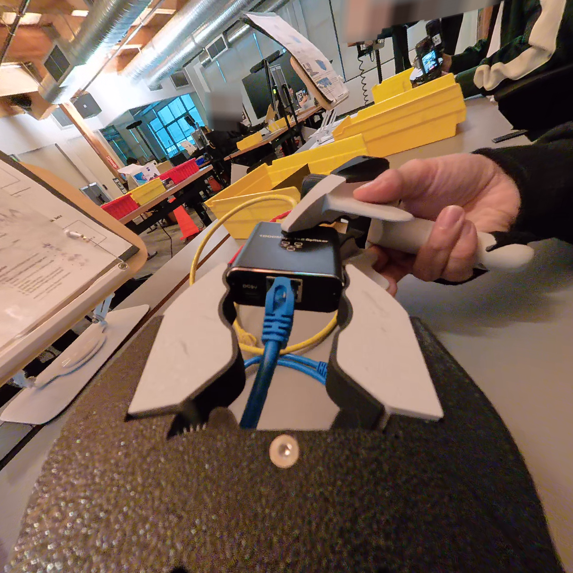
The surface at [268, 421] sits 20.5cm from the camera.
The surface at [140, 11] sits 322.6cm from the camera.
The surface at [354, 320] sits 8.8cm from the camera.
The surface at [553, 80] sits 58.0cm from the camera.
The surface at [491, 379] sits 16.6cm from the camera.
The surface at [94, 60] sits 386.4cm from the camera.
